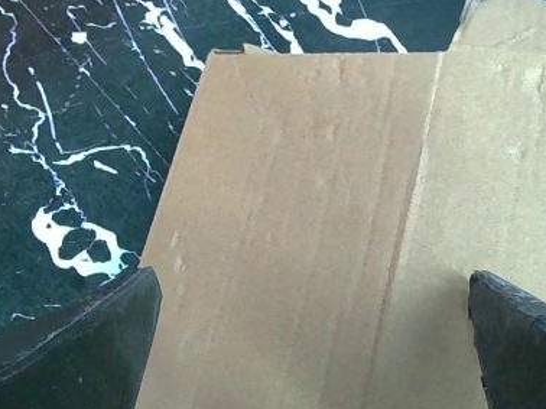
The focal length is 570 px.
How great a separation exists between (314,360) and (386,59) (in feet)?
0.323

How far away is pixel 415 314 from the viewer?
15.4 cm

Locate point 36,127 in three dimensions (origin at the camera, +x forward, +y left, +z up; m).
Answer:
(0.258, 0.104, 0.034)

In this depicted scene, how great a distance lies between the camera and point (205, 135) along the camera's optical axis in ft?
0.668

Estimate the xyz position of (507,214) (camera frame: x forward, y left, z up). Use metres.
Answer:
(0.158, -0.068, -0.003)

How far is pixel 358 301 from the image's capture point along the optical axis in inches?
6.27

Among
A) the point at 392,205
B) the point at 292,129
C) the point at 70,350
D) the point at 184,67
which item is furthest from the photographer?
the point at 184,67

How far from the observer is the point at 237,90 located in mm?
206

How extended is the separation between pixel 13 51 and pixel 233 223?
0.499 feet

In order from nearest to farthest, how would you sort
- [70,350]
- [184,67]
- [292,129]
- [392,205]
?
1. [70,350]
2. [392,205]
3. [292,129]
4. [184,67]

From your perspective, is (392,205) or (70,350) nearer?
(70,350)

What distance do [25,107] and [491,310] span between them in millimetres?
220

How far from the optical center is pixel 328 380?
0.155m

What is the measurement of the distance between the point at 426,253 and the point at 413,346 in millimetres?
26

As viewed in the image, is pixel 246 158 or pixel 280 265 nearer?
pixel 280 265

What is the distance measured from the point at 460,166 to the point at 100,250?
6.22 inches

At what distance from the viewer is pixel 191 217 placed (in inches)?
7.65

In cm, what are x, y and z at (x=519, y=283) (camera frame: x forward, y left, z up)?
(15.3, -7.0, -2.2)

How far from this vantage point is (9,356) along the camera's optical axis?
90 millimetres

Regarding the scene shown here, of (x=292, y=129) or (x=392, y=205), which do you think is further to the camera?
(x=292, y=129)

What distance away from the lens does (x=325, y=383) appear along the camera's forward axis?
155mm

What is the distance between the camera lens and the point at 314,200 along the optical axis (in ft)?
0.578

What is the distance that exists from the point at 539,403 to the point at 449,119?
0.094 metres
